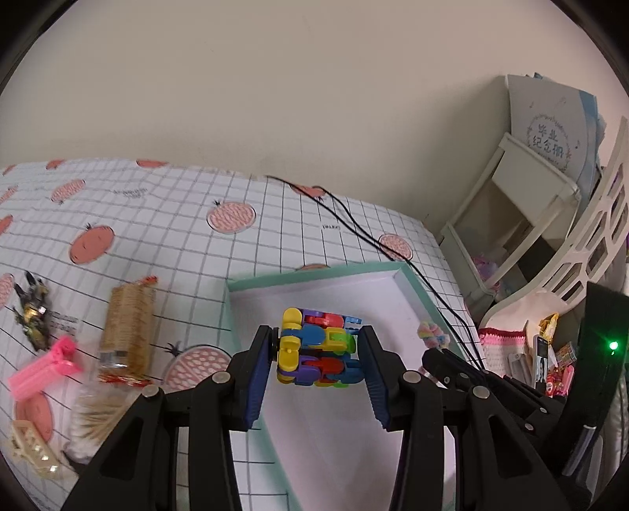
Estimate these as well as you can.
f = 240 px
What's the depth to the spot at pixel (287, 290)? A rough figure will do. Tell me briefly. Estimated at 246 millimeters.
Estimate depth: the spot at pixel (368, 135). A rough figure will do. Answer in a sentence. Its depth is about 380 millimeters.
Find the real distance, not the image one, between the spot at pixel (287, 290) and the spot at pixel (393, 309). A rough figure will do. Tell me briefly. Roughly 133 millimeters.
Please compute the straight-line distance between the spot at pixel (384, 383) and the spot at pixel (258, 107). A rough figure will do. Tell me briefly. Best guess: 419 millimeters.
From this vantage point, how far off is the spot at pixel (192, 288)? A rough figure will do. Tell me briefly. Looks like 219 millimeters.
